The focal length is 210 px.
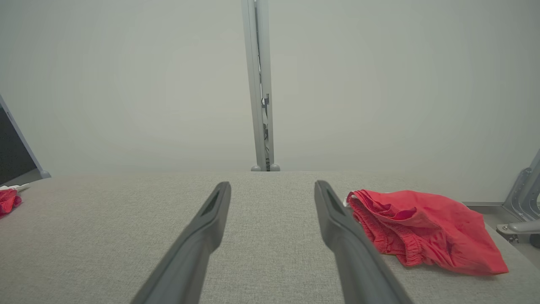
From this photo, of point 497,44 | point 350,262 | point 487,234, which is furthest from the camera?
point 497,44

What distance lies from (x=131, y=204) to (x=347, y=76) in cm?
67.1

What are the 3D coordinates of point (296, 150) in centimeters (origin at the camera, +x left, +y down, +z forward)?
(-10.3, -6.9, 78.4)

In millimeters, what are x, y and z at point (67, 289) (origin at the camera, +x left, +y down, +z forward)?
(248, 147, 244)

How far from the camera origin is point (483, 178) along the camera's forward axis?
0.77m

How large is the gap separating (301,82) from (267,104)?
0.13m

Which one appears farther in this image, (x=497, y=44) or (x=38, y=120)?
(x=38, y=120)

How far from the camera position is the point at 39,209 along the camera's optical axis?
396 millimetres

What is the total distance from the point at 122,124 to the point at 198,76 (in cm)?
35.9

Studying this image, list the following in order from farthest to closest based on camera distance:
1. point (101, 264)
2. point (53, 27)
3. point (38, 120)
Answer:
point (38, 120) > point (53, 27) > point (101, 264)

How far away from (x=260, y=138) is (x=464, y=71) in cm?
67.3

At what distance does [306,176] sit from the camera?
1.561 ft

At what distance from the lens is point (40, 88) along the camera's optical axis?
723mm

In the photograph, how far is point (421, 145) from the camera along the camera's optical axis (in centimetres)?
73.0

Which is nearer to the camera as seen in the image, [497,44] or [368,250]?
[368,250]

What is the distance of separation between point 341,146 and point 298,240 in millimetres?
546

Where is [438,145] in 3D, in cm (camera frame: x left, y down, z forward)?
(-59.8, -8.3, 72.4)

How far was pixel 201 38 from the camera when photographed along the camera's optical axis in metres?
0.63

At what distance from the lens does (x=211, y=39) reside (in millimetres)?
628

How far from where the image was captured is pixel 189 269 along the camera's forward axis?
65 millimetres

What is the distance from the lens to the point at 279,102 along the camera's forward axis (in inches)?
27.84

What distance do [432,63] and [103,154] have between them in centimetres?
121.7

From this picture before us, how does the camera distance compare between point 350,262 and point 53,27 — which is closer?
point 350,262
